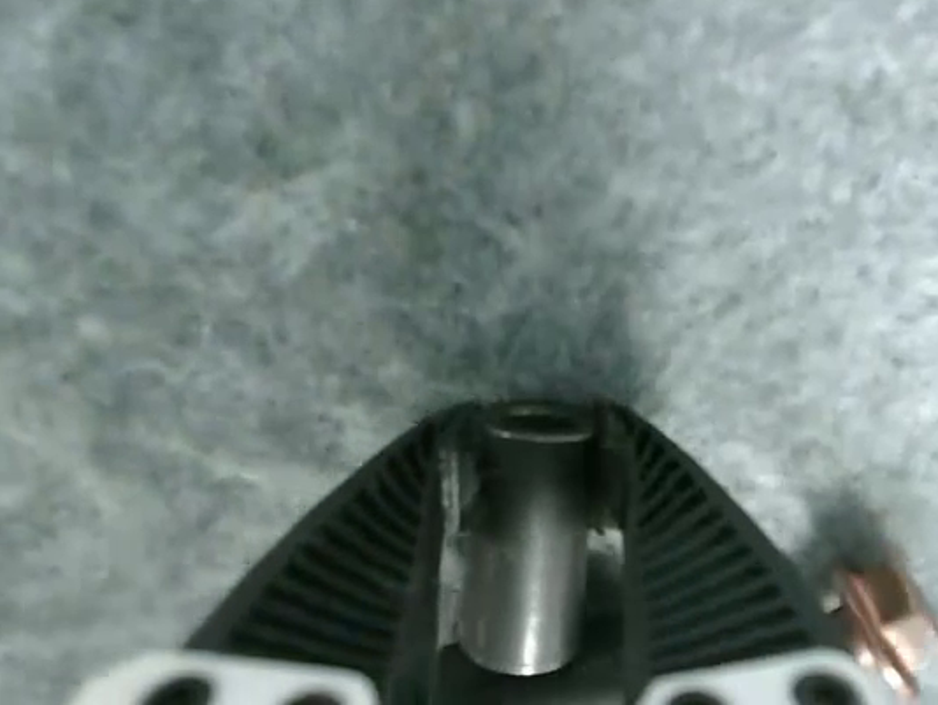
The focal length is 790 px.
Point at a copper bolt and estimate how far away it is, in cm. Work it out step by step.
Pixel: (896, 635)
Edge pixels: (855, 571), (916, 672)
Apparent size = √((916 − 855)² + (672 − 571)²) = 118 px
Actual size ≈ 1.6 cm
Depth = focal length × actual size / apparent size = 790 × 1.6 / 118 = 10.7 cm
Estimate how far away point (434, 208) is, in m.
0.115
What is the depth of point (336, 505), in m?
0.096
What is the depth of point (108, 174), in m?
0.115
